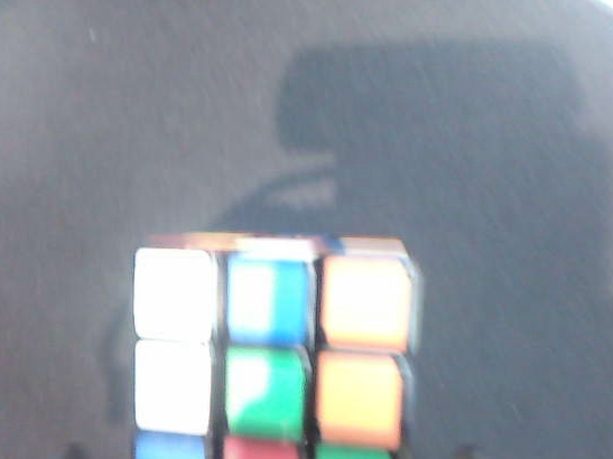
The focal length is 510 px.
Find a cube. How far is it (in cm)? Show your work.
Pixel: (173, 371)
Edge pixels: (171, 432), (173, 342)
Apparent size = sqrt((173 - 171)^2 + (432 - 342)^2) = 90 px
True size ≈ 1.9 cm
Depth = focal length * true size / apparent size = 510 * 1.9 / 90 = 10.8 cm
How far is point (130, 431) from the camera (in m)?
0.173
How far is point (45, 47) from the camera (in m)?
0.161
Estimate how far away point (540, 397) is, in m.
0.153
